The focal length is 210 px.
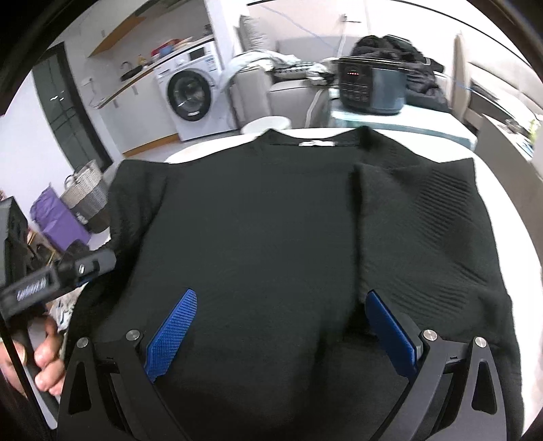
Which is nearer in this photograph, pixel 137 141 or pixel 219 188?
pixel 219 188

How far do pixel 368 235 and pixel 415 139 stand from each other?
264mm

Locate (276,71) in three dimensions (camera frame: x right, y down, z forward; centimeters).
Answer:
(-2.3, -112.8, 111.7)

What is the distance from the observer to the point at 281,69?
3.609 ft

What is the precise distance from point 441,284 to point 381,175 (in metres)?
0.143

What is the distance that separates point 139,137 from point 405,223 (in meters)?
2.764

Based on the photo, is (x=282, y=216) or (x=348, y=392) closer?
(x=348, y=392)

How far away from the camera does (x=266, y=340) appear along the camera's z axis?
147 mm

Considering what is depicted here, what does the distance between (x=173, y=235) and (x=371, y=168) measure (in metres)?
0.257

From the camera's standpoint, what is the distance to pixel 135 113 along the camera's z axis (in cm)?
163.5

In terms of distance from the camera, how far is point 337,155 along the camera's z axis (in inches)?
10.89

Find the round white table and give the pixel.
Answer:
(502, 190)

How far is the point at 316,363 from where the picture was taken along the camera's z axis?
0.421 ft

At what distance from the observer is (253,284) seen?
7.07 inches

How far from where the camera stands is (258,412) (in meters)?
0.110

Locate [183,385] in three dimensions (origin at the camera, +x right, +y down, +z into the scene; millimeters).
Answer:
(-82, 129, 129)

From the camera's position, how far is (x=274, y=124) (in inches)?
42.11

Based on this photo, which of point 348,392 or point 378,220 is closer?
point 348,392
